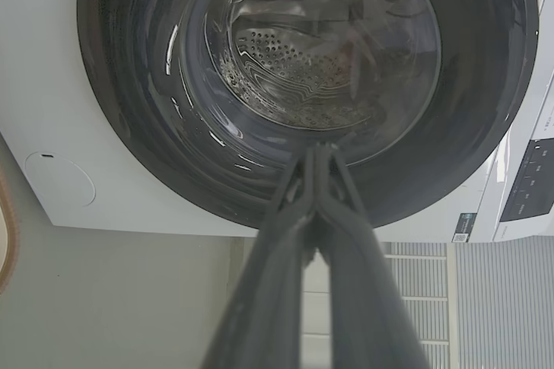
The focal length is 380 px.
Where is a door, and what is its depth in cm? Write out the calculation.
Pixel: (142, 60)
Opposite edges: (81, 49), (534, 49)
Span in pixels = 534 − 81 = 453 px
Real span ≈ 48.5 cm
Distance from the camera = focal length × real span / span in pixels = 380 × 48.5 / 453 = 40.7 cm
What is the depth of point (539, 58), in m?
0.426
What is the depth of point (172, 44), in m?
0.440
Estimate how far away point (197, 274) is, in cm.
132.1
